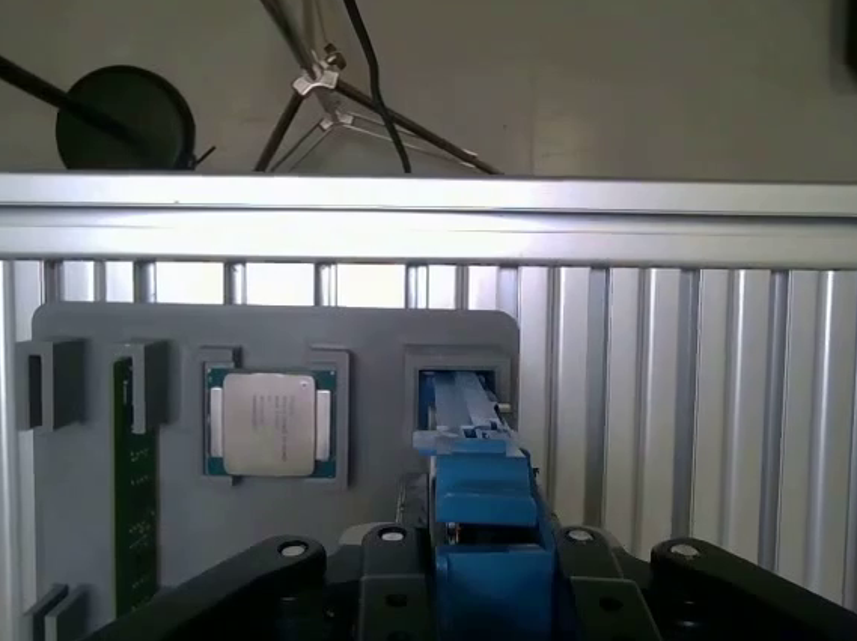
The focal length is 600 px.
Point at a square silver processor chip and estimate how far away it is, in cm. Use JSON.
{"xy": [270, 407], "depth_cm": 23.7}
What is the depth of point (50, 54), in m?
1.046
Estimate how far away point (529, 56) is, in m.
1.061
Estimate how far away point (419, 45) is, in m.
1.056
